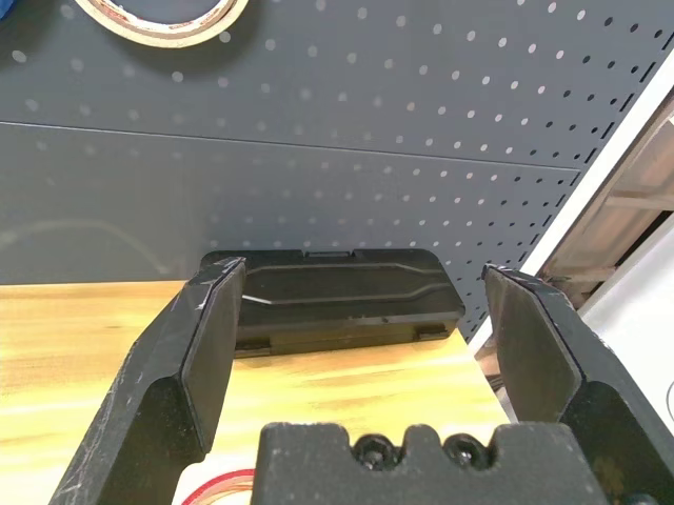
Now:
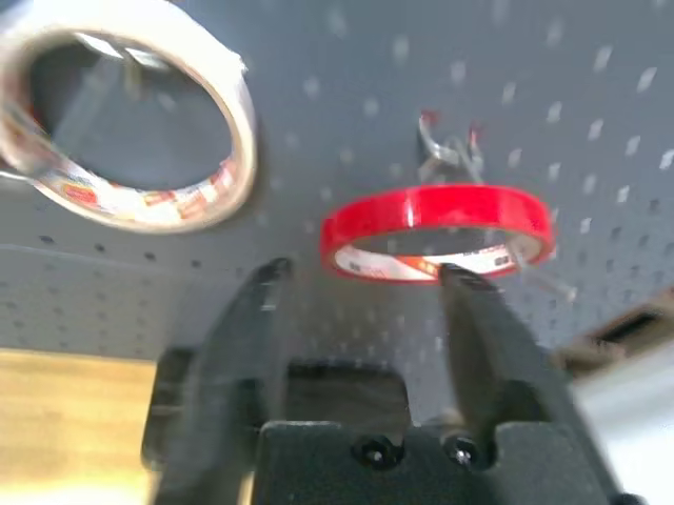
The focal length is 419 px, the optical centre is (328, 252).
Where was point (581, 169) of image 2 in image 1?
out of view
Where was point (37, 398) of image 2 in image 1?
[87, 320]
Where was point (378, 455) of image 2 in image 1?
on the gripper
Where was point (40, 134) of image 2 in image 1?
out of view
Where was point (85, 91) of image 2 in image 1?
out of view
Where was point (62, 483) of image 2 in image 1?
hidden
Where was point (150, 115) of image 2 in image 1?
out of view
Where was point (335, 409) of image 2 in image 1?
[373, 281]
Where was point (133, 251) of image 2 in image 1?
[153, 119]
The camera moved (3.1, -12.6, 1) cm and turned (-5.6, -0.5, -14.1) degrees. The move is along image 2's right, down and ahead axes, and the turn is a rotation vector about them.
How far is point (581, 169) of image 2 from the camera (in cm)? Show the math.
Same point in image 1: out of view, so can't triangulate
Depth ~ 20.8 cm
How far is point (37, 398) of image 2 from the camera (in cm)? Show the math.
Same point in image 1: (87, 320)
Lens distortion: small
Corrected for the turn = (87, 320) rotated by (5.6, 0.5, 14.1) degrees = (89, 219)
Parallax in y = 219 - 398 = -179 px
Pixels from centre = 219 - 252 = -33 px
Depth = (focal length * move down - pixels from centre * move ahead) / parallax = (419 * (-12.6) - (-33) * 1) / (-179) = (-5279.4 - (-33)) / (-179) = -5246.4 / (-179) = 29.3 cm
